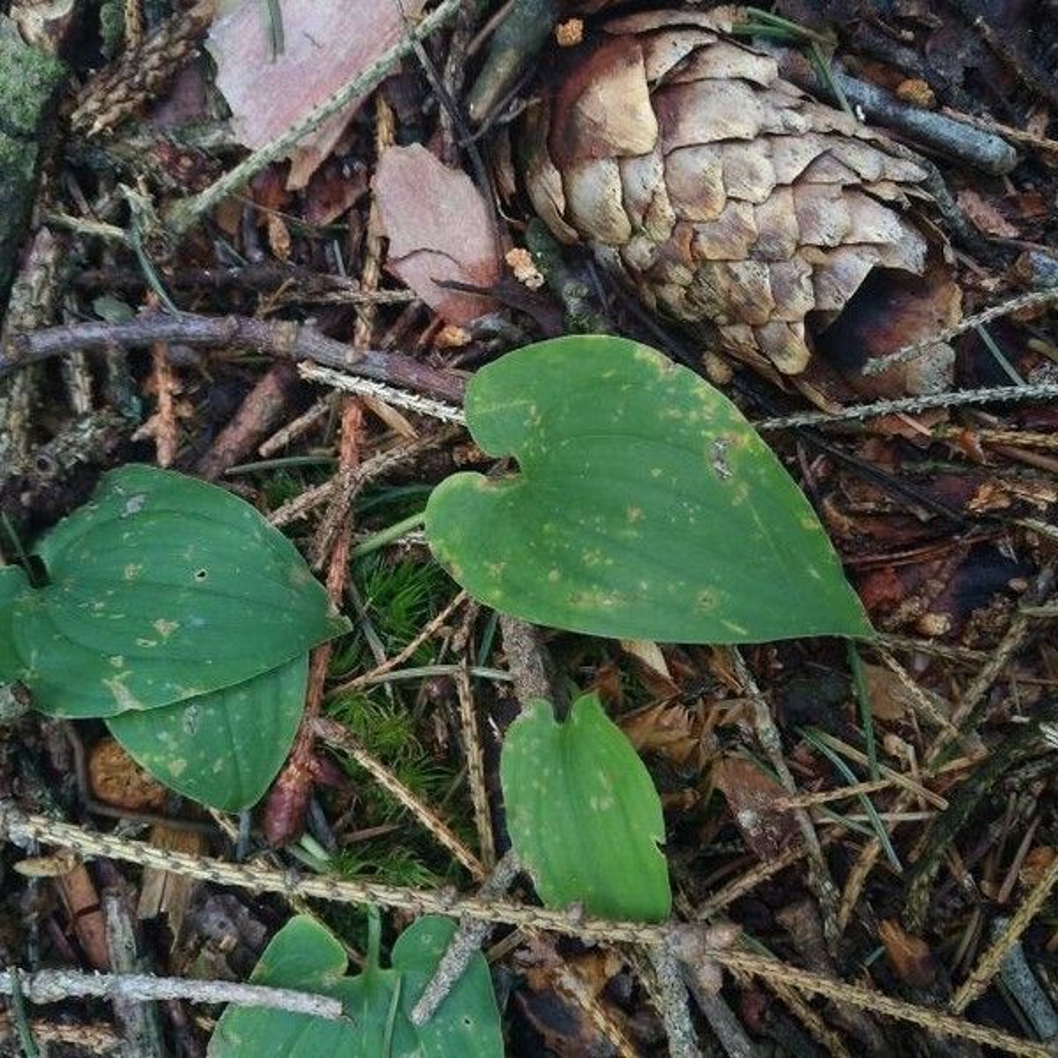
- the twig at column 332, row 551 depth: 0.236 meters
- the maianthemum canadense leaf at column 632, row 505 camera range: 0.219 meters
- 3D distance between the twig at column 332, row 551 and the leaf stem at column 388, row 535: 0.008 meters
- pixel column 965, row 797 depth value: 0.220 meters
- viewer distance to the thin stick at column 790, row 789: 0.228 meters
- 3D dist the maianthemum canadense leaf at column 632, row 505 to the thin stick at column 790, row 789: 0.046 meters
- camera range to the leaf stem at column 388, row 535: 0.236 meters
